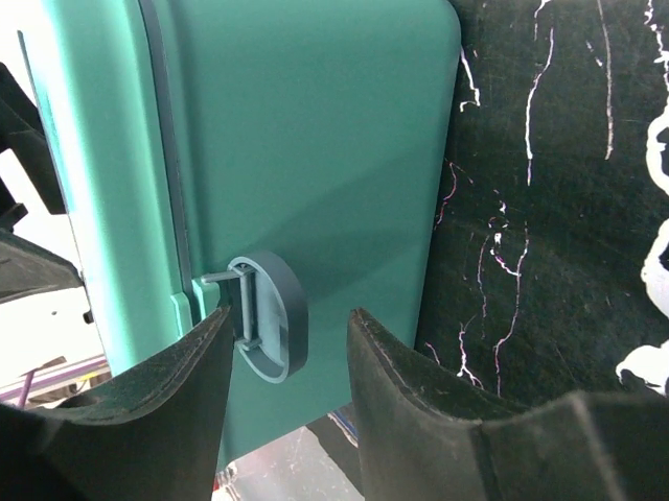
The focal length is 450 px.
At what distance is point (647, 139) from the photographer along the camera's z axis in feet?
0.48

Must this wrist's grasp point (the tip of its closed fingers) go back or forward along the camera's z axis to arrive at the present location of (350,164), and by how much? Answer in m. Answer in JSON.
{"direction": "forward", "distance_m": 0.028}

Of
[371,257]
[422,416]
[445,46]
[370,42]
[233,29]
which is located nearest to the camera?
[422,416]

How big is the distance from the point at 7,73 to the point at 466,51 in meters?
0.27

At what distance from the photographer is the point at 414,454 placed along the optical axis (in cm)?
7.3

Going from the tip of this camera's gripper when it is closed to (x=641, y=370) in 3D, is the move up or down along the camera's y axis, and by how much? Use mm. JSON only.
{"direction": "down", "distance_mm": 21}

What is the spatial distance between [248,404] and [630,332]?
0.489 ft

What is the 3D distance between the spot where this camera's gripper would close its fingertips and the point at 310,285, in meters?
0.04

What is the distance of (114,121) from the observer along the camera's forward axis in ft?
0.40

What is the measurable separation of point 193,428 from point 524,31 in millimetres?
170

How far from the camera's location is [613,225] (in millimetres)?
160

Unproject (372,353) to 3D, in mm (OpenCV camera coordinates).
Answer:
(9, 24, 108)

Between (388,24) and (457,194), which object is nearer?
(388,24)

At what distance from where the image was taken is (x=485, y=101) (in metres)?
0.19

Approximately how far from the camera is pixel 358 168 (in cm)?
17.8

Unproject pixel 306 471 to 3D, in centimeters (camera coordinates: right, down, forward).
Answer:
(-2.9, 22.7, 46.0)

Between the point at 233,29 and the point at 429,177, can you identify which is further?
the point at 429,177

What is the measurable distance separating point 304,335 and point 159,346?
5.3cm

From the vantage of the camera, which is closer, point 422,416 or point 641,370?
point 422,416

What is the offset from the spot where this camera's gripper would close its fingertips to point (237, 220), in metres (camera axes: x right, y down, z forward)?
(-0.019, -0.031, 0.008)

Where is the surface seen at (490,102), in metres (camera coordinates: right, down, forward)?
(0.062, -0.059, 0.187)

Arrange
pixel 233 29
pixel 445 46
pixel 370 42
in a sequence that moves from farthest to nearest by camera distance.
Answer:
pixel 445 46 > pixel 370 42 > pixel 233 29

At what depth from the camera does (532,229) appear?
186 mm

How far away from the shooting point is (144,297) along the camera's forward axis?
0.15 metres

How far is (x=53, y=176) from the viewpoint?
10.84 inches

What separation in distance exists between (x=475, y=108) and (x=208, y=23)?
0.380 feet

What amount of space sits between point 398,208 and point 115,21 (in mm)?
130
